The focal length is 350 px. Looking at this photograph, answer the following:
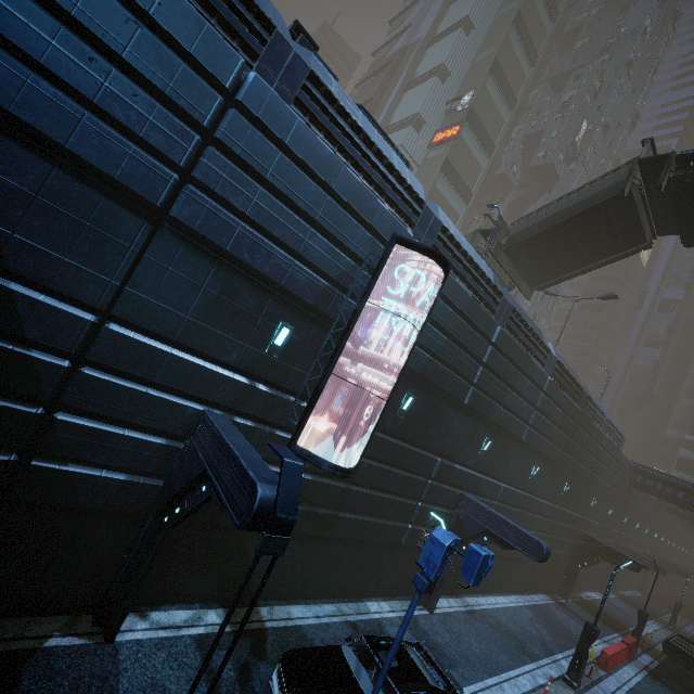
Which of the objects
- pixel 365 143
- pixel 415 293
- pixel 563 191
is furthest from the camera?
pixel 563 191

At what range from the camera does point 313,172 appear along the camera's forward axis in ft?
27.8

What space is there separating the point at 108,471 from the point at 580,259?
23034 mm

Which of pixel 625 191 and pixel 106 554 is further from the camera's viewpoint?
pixel 625 191

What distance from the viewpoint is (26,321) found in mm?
5969

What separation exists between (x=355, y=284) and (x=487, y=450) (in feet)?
36.6

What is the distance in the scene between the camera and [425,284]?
11688 mm

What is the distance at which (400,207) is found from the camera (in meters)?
10.7

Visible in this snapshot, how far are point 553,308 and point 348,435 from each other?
45994 mm

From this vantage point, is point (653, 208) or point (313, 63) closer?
point (313, 63)

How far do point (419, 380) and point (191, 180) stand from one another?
29.9 ft

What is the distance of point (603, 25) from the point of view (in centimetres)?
4809

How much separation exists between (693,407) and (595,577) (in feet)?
164

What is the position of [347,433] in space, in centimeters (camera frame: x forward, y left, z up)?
(1069, -2, -266)

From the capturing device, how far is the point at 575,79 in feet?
148

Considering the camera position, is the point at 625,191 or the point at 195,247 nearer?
the point at 195,247

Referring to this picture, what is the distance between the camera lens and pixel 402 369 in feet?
35.8

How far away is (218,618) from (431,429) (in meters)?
8.80

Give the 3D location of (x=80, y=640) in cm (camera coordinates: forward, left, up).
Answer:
(692, 531, -585)

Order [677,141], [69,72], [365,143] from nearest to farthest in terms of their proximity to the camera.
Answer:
[69,72]
[365,143]
[677,141]

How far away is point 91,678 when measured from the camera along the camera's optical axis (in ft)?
20.9

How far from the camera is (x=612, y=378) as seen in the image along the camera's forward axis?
2462 inches

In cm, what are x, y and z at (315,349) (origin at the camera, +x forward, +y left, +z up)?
(967, 89, -8)
